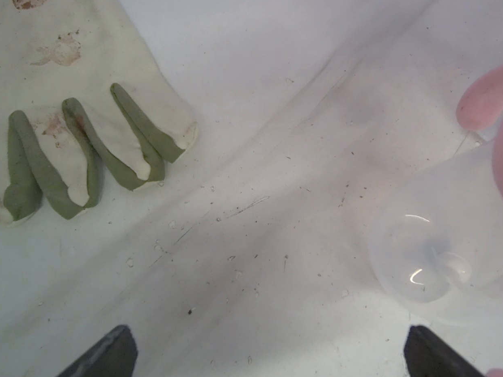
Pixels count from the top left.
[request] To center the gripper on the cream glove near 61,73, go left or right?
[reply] I'm going with left.
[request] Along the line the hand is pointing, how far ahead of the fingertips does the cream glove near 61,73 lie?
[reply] That'd be 16.9 cm.
